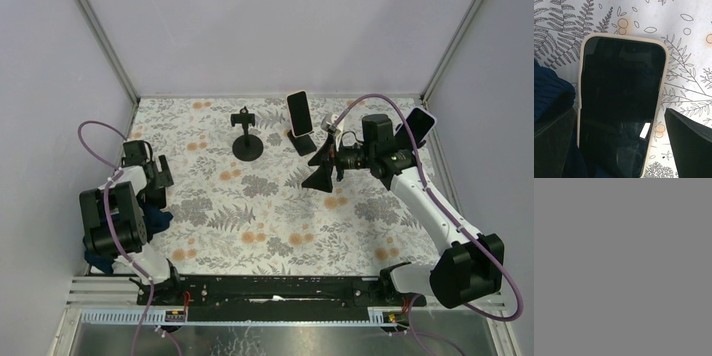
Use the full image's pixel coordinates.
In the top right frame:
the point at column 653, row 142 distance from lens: 17 centimetres
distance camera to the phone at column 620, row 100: 15 centimetres
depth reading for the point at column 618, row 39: 13 centimetres
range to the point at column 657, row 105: 15 centimetres
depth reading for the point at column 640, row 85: 14 centimetres
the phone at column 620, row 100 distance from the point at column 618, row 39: 5 centimetres
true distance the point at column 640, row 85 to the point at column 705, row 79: 6 centimetres
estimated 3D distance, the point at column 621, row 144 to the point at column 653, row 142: 4 centimetres
